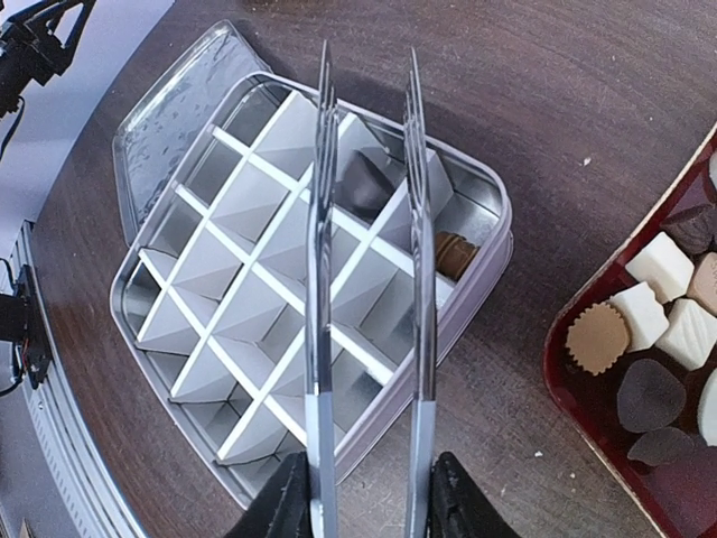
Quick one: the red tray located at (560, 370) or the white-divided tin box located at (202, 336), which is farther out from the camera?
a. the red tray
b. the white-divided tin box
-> b
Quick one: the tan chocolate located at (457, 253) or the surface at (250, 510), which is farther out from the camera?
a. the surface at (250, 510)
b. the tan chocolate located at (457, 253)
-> b
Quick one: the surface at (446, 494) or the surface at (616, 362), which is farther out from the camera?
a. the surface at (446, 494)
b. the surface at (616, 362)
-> b
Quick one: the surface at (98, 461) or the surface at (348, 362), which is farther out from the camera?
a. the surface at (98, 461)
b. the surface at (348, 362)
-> a
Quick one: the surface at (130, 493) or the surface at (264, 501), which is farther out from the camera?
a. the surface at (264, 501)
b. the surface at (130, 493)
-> b
